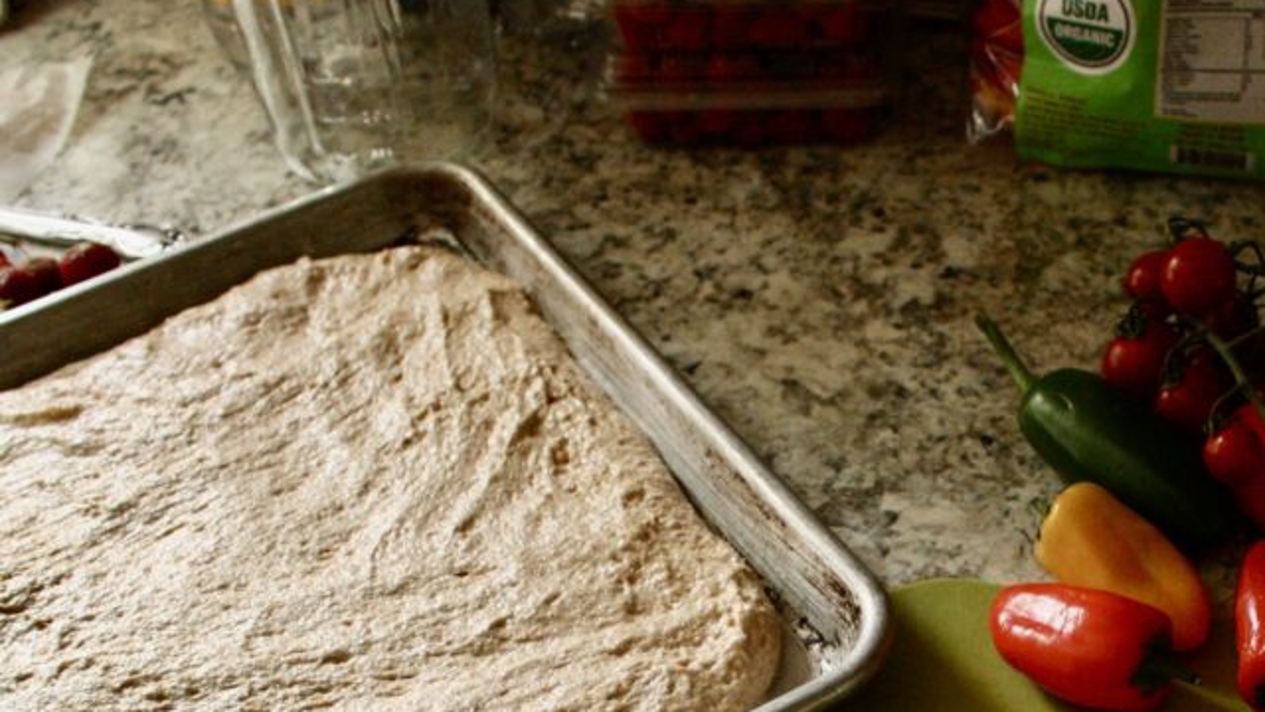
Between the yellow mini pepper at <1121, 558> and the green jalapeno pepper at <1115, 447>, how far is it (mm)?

35 mm

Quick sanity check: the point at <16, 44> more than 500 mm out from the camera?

yes

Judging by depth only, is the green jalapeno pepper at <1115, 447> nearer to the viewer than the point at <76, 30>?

yes

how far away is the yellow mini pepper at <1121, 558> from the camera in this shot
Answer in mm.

707 mm

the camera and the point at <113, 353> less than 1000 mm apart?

yes

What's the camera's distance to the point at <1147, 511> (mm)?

727 mm

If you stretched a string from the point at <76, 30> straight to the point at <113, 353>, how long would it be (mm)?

238 mm

